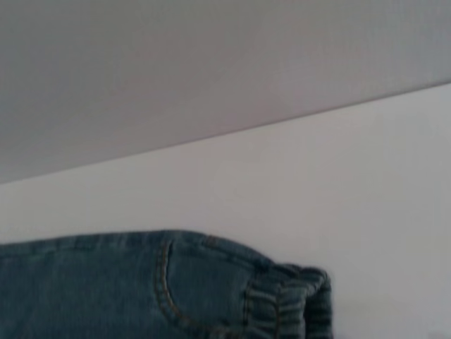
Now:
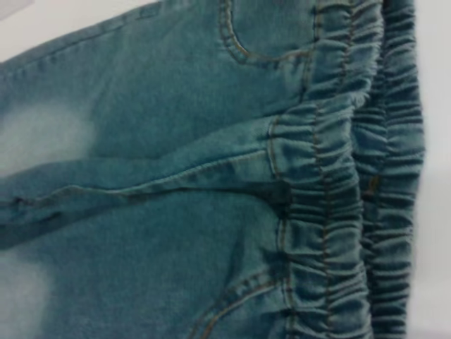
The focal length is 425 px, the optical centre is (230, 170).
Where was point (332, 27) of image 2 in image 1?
[260, 316]
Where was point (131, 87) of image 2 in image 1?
[53, 326]
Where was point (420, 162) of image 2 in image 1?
out of view
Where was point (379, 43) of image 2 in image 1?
out of view
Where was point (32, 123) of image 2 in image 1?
out of view
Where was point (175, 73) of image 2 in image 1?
[103, 321]
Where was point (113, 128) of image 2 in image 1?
out of view
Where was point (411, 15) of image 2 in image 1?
[328, 313]
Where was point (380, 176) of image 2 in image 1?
out of view
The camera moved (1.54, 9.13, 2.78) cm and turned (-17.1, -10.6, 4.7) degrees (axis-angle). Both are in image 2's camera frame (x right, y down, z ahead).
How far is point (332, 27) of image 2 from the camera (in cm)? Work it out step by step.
In image 1: (260, 316)
Lens distortion: small
Corrected for the turn = (260, 316) rotated by (17.1, 10.6, -4.7) degrees = (344, 180)
Disparity in y = 180 - 27 = 153 px
Pixels from centre = 180 - 170 = 10 px
Depth = (focal length × move down - pixels from centre × move ahead) / disparity = (425 × 9.13 - 10 × 2.78) / 153 = (3880.25 - 27.8) / 153 = 3852.45 / 153 = 25.2 cm
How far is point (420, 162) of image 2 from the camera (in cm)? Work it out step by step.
In image 1: out of view, so can't triangulate
Depth ≈ 22.2 cm
